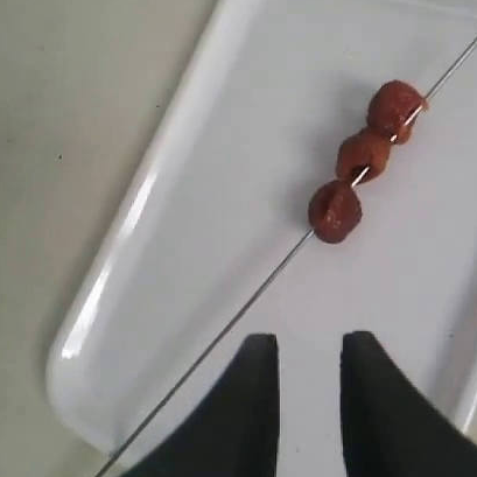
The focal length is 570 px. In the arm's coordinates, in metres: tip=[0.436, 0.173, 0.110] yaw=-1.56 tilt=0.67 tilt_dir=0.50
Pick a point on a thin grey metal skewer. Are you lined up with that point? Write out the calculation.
Thin grey metal skewer: at (434, 91)
Going straight down, the gripper lands at: (408, 361)
Gap right in the image ≈ 0.015 m
Gap up in the image ≈ 0.117 m
Image right, in the arm's axes = (cos(yaw), sin(yaw)) = (cos(-1.56), sin(-1.56)) = (0.011, -1.000)
Image up, in the arm's axes = (-sin(yaw), cos(yaw)) = (1.000, 0.011)
Move = gap right · image right + gap up · image up = 0.015 · (0.011, -1.000) + 0.117 · (1.000, 0.011) = (0.117, -0.014) m
Goal = tip + move = (0.436, 0.173) + (0.117, -0.014) = (0.553, 0.159) m
Distance to move = √(0.117² + (-0.014)²) = 0.118 m
Lined up (within 0.02 m)? 0.118 ≥ 0.02, so no
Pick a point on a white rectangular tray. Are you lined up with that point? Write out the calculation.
White rectangular tray: at (303, 39)
Going straight down, the gripper lands at: (408, 361)
Gap right in the image ≈ -0.048 m
Gap up in the image ≈ 0.156 m
Image right, in the arm's axes = (cos(yaw), sin(yaw)) = (cos(-1.56), sin(-1.56)) = (0.011, -1.000)
Image up, in the arm's axes = (-sin(yaw), cos(yaw)) = (1.000, 0.011)
Move = gap right · image right + gap up · image up = -0.048 · (0.011, -1.000) + 0.156 · (1.000, 0.011) = (0.155, 0.050) m
Goal = tip + move = (0.436, 0.173) + (0.155, 0.050) = (0.591, 0.223) m
Distance to move = √(0.155² + 0.050²) = 0.163 m
Lined up (within 0.02 m)? 0.163 ≥ 0.02, so no
